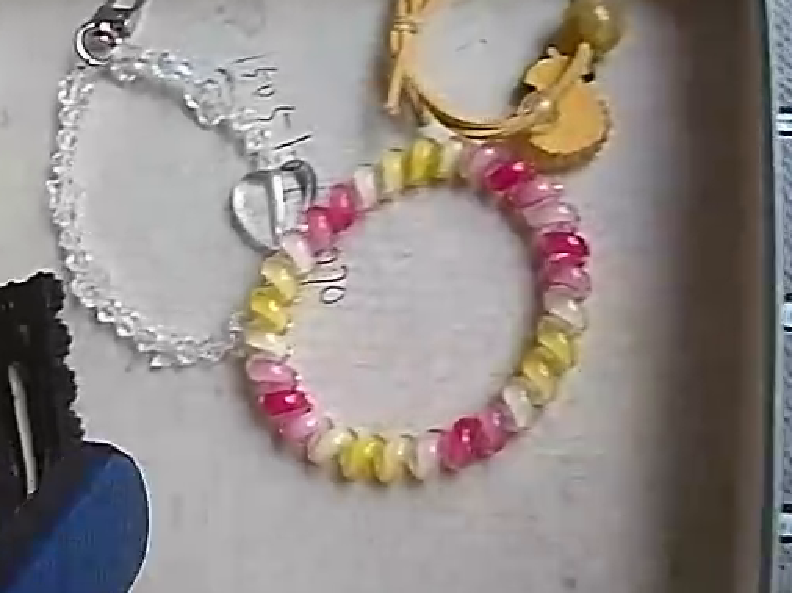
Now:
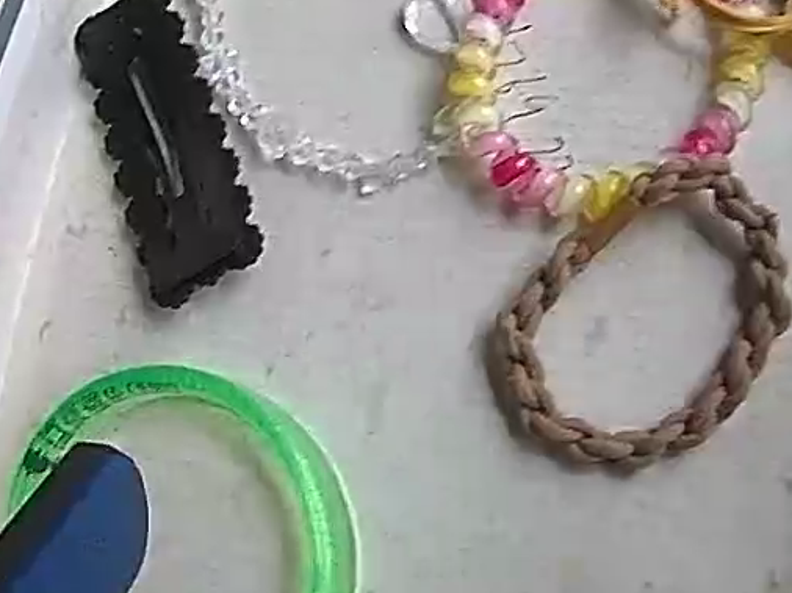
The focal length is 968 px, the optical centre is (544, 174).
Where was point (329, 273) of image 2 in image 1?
[131, 387]
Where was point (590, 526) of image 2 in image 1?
out of view
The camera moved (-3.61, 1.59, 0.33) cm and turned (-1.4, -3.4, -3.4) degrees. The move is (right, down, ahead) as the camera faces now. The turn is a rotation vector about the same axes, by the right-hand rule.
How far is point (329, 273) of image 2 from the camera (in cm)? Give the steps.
In image 1: (131, 387)
Lens distortion: too large to triangulate
Depth ≈ 19.5 cm
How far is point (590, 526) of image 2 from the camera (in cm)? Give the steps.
In image 1: out of view, so can't triangulate
Depth ≈ 17.4 cm
